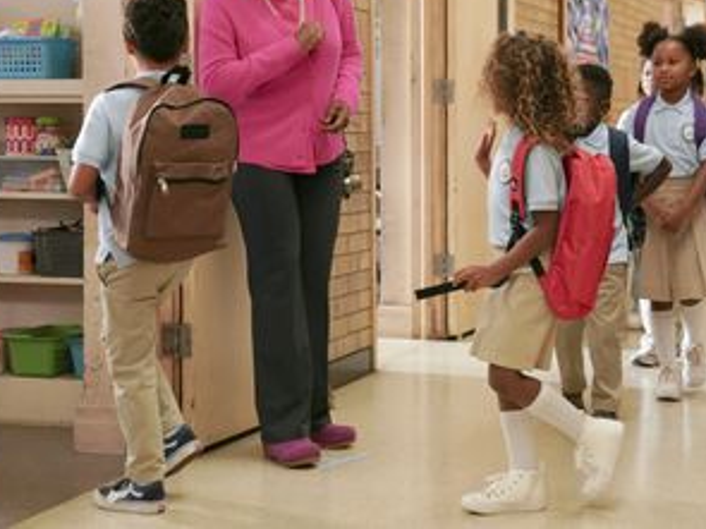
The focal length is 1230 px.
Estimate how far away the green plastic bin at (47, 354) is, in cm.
400.4
